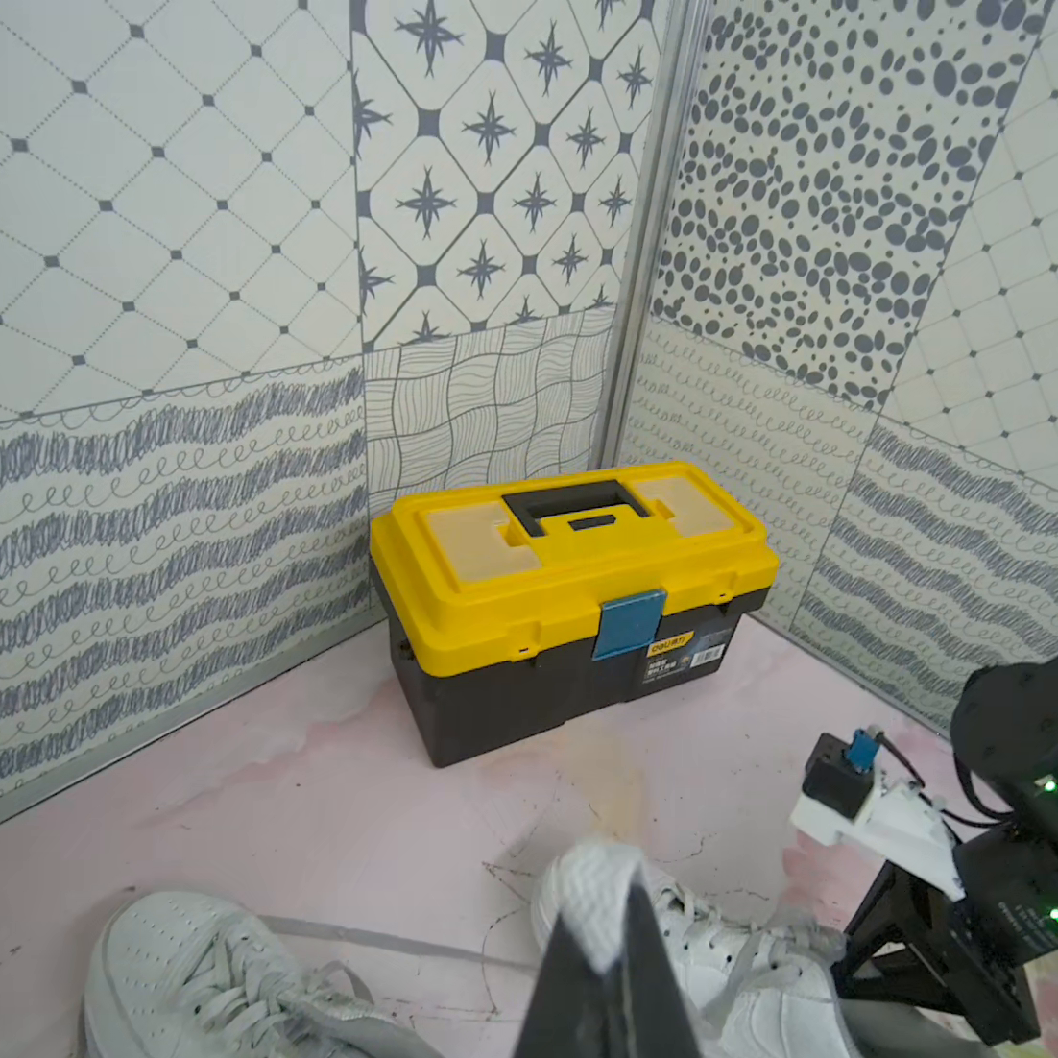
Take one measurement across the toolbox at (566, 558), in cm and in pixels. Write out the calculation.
True size ≈ 21.5 cm
Edge pixels: (539, 480), (616, 702)
Apparent size = √((616 - 539)² + (702 - 480)²) = 235 px
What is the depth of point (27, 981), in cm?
40.1
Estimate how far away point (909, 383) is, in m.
0.680
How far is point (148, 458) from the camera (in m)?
0.472
